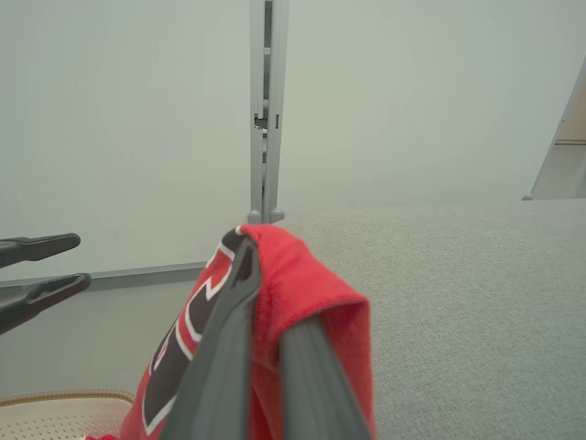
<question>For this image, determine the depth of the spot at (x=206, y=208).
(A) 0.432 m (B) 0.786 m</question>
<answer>(B) 0.786 m</answer>
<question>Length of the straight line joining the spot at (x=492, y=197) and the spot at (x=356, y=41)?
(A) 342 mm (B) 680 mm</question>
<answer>(B) 680 mm</answer>
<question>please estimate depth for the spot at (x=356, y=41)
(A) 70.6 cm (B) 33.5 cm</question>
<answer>(A) 70.6 cm</answer>
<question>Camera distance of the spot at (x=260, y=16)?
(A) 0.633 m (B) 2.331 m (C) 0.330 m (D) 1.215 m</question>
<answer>(A) 0.633 m</answer>
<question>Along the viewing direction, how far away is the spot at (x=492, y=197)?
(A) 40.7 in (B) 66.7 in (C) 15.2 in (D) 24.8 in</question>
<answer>(A) 40.7 in</answer>
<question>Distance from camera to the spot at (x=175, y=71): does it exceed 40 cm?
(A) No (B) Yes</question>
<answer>(B) Yes</answer>
